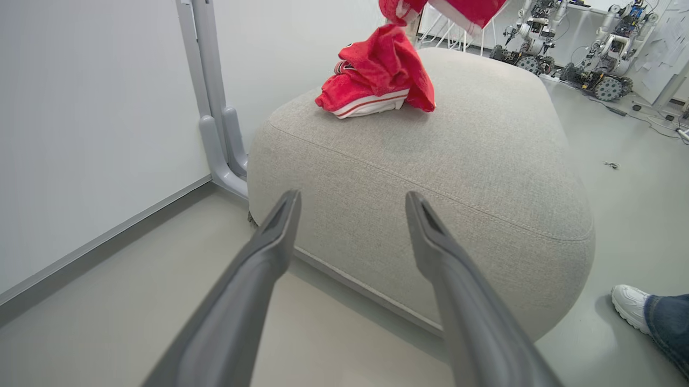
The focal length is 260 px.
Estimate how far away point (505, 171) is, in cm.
36.3
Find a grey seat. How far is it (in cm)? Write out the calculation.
Position in the image: (430, 162)
Edges: (294, 98), (592, 265)
Apparent size = √((592 − 294)² + (265 − 98)²) = 342 px
Physical size ≈ 51.1 cm
Depth = focal length × physical size / apparent size = 260 × 51.1 / 342 = 38.8 cm
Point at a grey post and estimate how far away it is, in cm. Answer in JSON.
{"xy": [216, 107], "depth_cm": 64.6}
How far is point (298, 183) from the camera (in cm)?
42.0
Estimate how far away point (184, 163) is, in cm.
62.4
